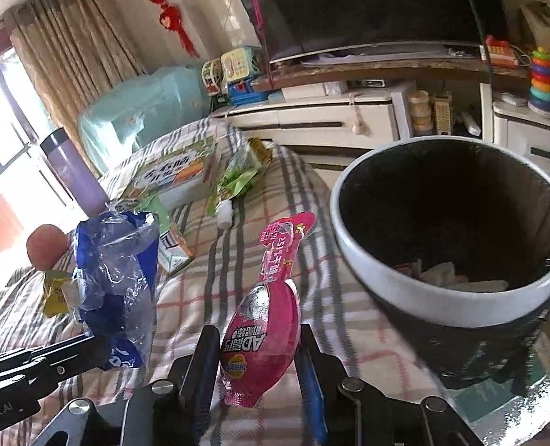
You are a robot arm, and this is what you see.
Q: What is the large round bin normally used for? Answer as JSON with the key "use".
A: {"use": "holding trash"}
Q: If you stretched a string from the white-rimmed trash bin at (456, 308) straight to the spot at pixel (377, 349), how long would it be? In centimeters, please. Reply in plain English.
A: Straight line: 4.9 centimetres.
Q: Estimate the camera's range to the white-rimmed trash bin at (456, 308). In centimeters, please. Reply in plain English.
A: About 12.0 centimetres from the camera.
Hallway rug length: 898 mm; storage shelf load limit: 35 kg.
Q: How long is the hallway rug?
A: 898 mm
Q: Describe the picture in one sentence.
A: A robot gripper holds a pink pouch over a plaid cloth scattered with items, next to a large bin with a white rim, while another gripper at the left holds a blue and clear wrapper.
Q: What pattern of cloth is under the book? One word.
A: Plaid
